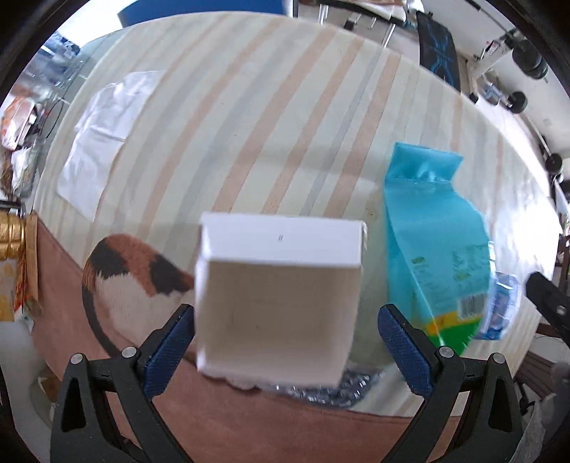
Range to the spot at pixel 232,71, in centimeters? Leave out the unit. 17.2
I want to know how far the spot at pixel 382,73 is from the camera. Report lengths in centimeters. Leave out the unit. 17.2
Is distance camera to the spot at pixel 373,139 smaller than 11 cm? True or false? False
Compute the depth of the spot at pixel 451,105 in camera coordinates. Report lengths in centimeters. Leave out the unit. 17.2
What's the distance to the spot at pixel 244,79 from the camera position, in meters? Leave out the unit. 0.173
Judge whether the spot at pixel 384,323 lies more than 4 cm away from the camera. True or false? True
